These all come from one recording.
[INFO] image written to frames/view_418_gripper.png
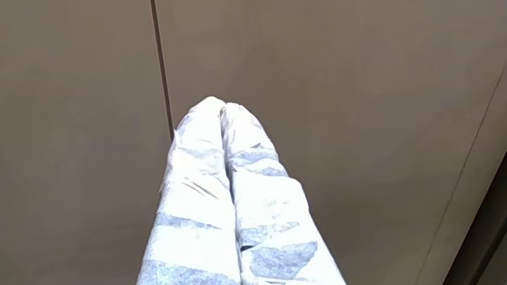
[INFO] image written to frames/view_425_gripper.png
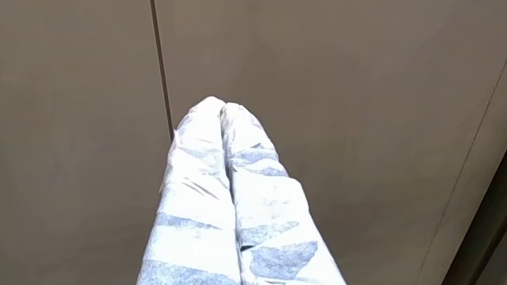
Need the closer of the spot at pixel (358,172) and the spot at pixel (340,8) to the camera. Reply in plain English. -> The spot at pixel (340,8) is nearer.
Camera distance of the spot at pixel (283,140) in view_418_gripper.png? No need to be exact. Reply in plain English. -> 27 inches, roughly.
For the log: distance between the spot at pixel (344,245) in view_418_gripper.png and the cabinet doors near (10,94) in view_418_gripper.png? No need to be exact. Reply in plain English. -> Straight line: 25 inches.
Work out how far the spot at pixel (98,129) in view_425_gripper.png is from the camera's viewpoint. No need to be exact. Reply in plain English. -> Maybe 23 inches.
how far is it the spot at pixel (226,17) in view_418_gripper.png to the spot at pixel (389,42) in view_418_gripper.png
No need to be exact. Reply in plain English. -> Around 9 inches, point to point.
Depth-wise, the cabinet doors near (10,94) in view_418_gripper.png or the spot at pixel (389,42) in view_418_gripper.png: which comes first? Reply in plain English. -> The cabinet doors near (10,94) in view_418_gripper.png is closer to the camera.
